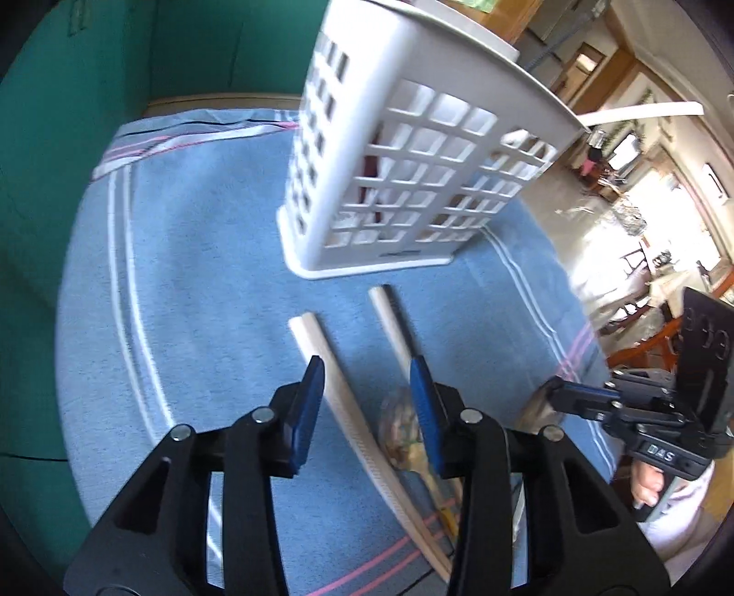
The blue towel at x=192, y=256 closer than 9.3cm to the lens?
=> No
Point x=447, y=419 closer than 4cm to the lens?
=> No
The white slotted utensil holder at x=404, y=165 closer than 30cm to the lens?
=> Yes
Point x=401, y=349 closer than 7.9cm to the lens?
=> No
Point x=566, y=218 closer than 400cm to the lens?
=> Yes
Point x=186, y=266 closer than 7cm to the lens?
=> No
